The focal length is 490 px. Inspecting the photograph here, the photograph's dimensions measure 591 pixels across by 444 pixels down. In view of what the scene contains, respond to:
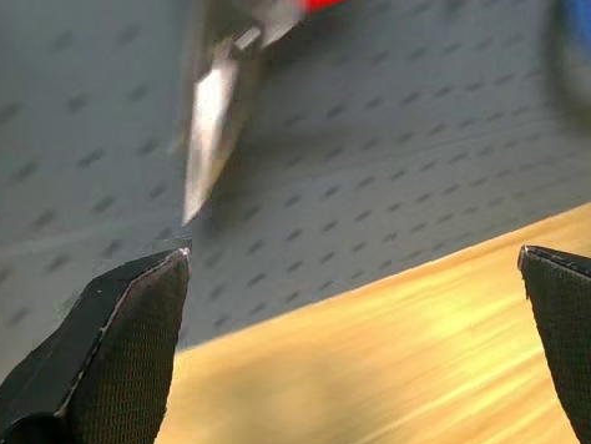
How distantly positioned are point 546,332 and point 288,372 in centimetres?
21.5

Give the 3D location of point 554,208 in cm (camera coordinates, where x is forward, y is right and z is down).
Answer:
(40.4, 21.7, -1.1)

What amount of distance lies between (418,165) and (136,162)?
170 mm

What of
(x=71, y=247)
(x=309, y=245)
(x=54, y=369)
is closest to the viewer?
(x=54, y=369)

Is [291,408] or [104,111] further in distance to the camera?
[291,408]

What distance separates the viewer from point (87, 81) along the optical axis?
19.8cm

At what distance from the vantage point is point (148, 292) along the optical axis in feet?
0.270

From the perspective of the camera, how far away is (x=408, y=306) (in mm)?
335

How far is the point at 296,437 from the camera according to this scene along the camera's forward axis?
0.260 meters

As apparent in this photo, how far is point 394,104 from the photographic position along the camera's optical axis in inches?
10.72

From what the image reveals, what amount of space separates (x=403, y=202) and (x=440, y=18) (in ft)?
0.381

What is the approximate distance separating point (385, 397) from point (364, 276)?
9.1cm

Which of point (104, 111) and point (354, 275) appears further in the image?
point (354, 275)

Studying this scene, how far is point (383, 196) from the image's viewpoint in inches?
12.21

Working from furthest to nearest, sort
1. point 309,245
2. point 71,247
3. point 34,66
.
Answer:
point 309,245, point 71,247, point 34,66

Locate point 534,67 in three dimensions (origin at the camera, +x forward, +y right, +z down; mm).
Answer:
(303, 150, -97)

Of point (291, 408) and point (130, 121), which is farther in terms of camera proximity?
point (291, 408)

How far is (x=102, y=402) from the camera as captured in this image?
2.59 inches

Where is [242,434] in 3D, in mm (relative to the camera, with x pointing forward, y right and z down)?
(261, -28, 113)

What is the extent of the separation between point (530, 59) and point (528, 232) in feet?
0.501

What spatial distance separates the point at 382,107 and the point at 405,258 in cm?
12.9

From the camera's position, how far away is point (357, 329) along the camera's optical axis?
1.046 ft

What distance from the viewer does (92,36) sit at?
0.622 ft
